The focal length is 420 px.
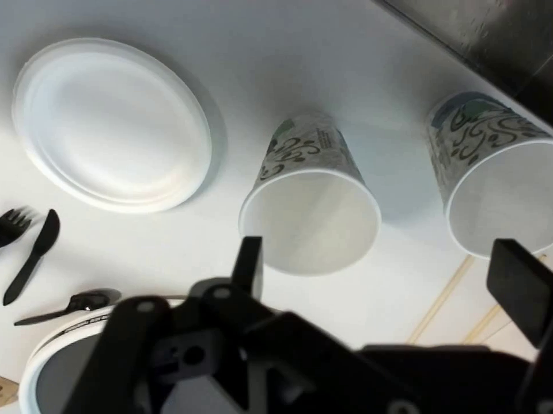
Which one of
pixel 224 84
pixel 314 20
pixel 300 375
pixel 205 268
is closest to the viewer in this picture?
pixel 300 375

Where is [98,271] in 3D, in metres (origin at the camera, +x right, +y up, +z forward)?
(-0.187, -0.068, 0.456)

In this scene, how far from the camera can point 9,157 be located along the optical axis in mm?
376

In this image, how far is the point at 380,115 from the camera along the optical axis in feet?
1.118

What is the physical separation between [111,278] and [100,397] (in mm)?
409

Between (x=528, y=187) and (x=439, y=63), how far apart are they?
0.117 meters

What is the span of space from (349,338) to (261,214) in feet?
1.006

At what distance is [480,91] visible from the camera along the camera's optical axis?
324mm

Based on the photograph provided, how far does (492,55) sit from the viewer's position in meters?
0.472

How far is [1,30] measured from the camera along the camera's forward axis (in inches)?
12.31

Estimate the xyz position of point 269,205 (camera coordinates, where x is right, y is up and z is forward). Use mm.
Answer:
(-4, 1, 262)

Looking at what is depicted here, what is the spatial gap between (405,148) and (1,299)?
462 millimetres

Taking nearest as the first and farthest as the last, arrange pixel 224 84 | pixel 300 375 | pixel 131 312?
pixel 300 375 → pixel 131 312 → pixel 224 84

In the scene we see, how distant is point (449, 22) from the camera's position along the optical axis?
454 mm

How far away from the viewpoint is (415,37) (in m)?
0.305

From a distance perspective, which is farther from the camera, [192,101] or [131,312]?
[192,101]

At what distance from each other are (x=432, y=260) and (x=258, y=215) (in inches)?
9.65

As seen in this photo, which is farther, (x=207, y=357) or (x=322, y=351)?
(x=207, y=357)

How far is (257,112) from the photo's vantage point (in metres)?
0.343

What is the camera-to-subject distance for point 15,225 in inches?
16.41

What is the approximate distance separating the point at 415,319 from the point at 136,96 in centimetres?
37.9

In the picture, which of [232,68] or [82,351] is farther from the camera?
[82,351]

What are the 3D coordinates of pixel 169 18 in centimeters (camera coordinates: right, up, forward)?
(-7.5, 13.4, 30.3)
